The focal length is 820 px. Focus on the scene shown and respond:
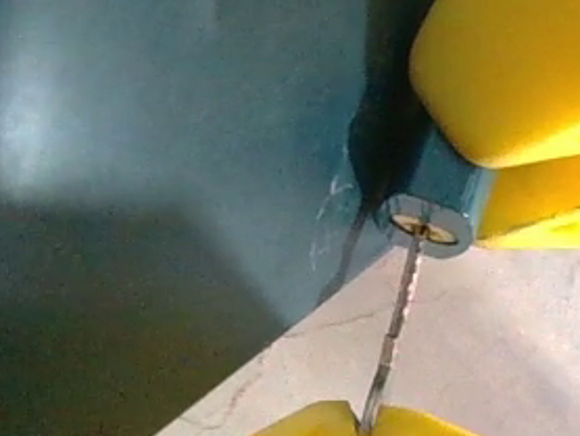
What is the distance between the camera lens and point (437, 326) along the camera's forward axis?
27.2 centimetres

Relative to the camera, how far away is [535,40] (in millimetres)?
81

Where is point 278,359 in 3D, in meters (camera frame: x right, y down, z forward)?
(-0.003, 0.036, 0.216)

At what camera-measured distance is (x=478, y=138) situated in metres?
0.09

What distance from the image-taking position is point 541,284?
1.123ft

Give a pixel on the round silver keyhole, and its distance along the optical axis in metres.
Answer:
(430, 222), 0.093 metres

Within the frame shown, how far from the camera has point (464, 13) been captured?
88mm

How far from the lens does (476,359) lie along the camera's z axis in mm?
279

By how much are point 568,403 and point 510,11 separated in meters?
0.25

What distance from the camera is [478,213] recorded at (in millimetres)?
93

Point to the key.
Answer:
(399, 318)

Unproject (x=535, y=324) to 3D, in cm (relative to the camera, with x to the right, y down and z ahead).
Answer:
(9.6, 4.2, 31.9)

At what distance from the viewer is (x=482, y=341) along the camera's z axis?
11.30 inches
